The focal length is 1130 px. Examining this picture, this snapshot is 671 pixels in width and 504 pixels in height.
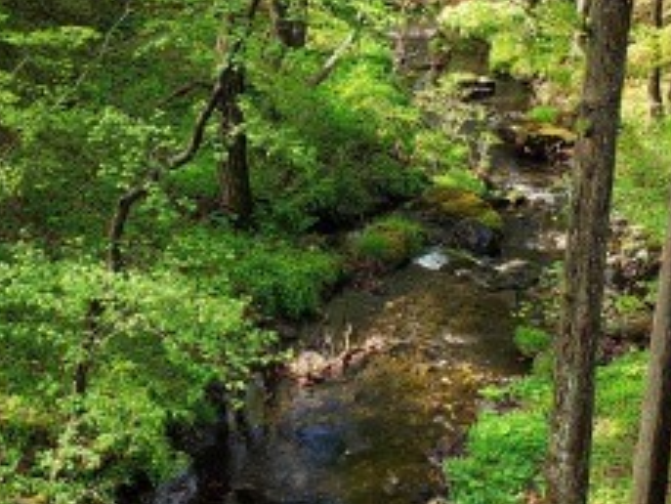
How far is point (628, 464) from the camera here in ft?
43.6

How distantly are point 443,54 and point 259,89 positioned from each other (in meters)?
16.2

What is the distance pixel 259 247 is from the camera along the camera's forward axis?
1907 cm

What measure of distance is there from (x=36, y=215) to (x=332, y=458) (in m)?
6.47

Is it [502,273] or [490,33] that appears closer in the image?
[502,273]

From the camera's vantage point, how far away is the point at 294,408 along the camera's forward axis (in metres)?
16.2

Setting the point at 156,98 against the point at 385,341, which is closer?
the point at 385,341

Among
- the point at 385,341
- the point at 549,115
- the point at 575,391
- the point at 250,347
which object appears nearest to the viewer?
the point at 575,391

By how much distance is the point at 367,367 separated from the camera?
1719 centimetres

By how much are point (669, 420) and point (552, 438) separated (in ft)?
4.34

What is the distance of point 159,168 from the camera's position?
13.2 metres

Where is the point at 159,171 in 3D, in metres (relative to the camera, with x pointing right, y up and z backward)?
(-2.08, 0.95, -13.17)

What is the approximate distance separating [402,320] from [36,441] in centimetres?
733

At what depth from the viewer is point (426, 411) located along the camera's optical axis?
52.8 feet

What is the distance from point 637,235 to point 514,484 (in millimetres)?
8437

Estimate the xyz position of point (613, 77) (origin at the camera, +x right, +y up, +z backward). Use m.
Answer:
(2.04, 1.29, -8.54)

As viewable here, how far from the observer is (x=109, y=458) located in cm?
1336

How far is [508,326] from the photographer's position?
18.4 meters

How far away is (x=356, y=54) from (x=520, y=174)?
451 centimetres

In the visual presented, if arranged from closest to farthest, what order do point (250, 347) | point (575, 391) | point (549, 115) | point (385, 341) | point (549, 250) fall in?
point (575, 391), point (250, 347), point (385, 341), point (549, 250), point (549, 115)

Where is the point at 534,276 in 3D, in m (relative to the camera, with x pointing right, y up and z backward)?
(3.43, -0.42, -20.16)

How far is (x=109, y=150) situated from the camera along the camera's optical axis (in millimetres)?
21048

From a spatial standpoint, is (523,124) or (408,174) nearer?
(408,174)
